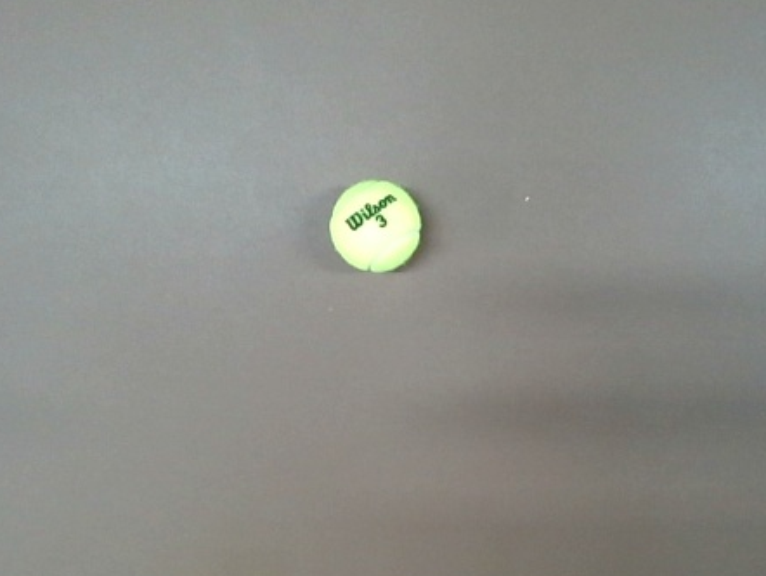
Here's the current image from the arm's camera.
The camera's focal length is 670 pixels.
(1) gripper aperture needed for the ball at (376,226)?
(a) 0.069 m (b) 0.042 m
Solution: a
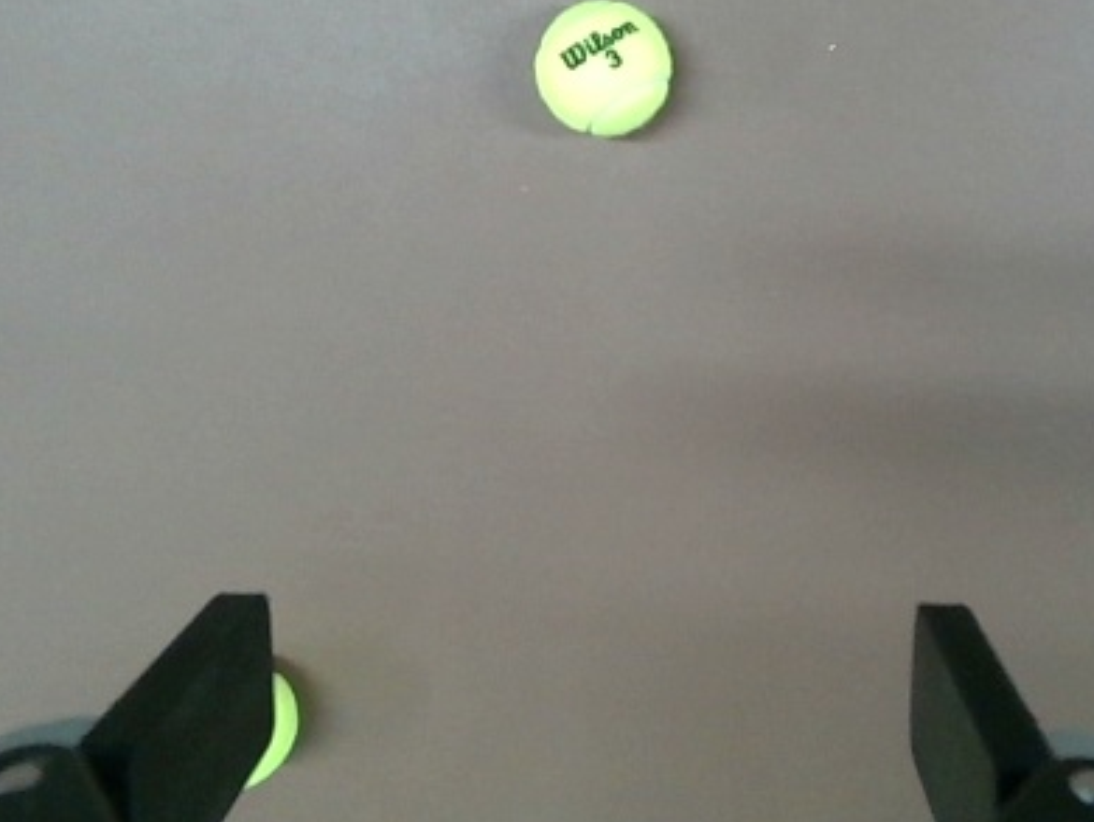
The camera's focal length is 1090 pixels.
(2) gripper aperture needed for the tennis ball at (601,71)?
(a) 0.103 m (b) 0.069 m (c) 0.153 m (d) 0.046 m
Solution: b
